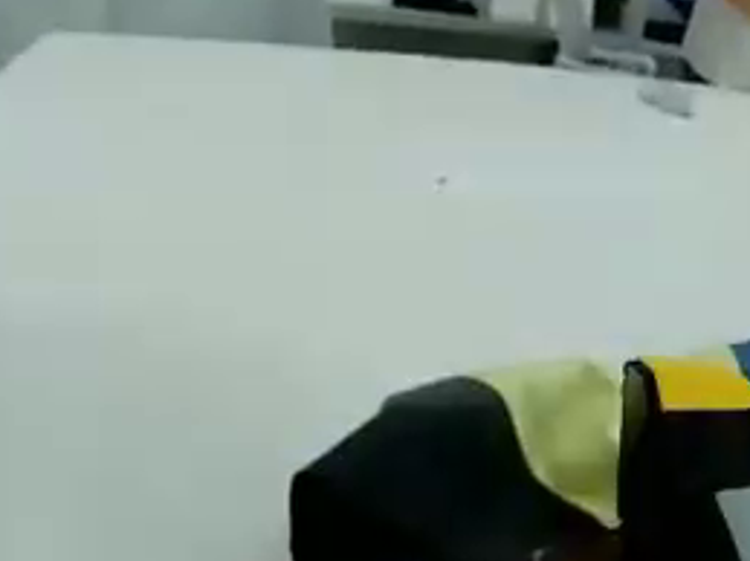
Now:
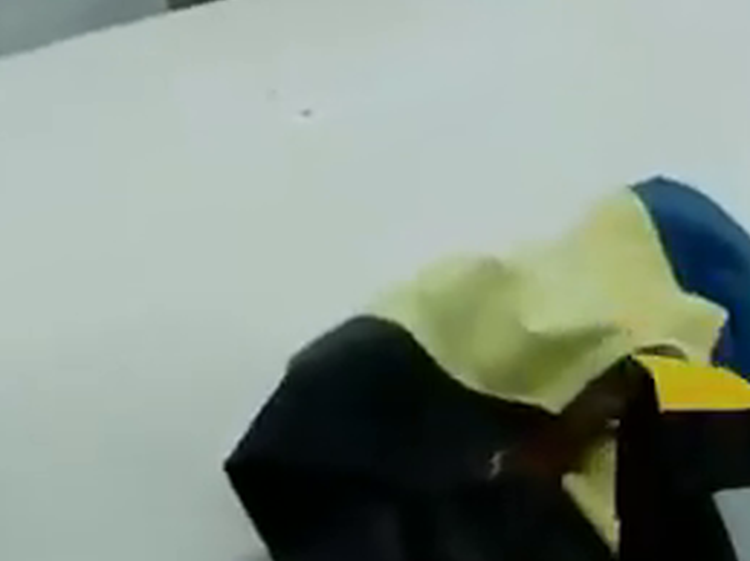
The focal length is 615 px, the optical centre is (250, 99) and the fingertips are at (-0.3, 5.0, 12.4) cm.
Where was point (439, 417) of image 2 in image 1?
[506, 501]
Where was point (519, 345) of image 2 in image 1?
[596, 453]
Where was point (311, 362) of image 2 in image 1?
[408, 406]
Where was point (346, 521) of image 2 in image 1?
out of view
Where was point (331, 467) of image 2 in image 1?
[393, 511]
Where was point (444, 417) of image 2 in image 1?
[510, 502]
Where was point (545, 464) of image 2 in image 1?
out of view
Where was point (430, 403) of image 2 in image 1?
[504, 484]
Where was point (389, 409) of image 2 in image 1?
[465, 476]
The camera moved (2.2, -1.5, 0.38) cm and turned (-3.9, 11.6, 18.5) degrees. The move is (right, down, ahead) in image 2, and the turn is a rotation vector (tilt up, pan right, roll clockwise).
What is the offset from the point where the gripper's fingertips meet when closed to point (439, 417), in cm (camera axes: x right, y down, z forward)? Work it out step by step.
Match in image 1: (506, 501)
Lens distortion: too large to triangulate
Depth ~ 18.5 cm
Right of the camera ~ 6.5 cm
Down from the camera ~ 11.0 cm
Offset = (right, down, depth) - fingertips = (6.5, 11.0, 18.5) - (-0.3, 5.0, 12.4) = (6.8, 6.0, 6.1) cm
Between the fingers? no
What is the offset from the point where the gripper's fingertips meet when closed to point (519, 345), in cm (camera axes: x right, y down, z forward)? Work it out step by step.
Match in image 1: (596, 453)
Lens distortion: too large to triangulate
Depth ~ 19.6 cm
Right of the camera ~ 9.8 cm
Down from the camera ~ 9.0 cm
Offset = (right, down, depth) - fingertips = (9.8, 9.0, 19.6) - (-0.3, 5.0, 12.4) = (10.1, 4.0, 7.2) cm
Between the fingers? no
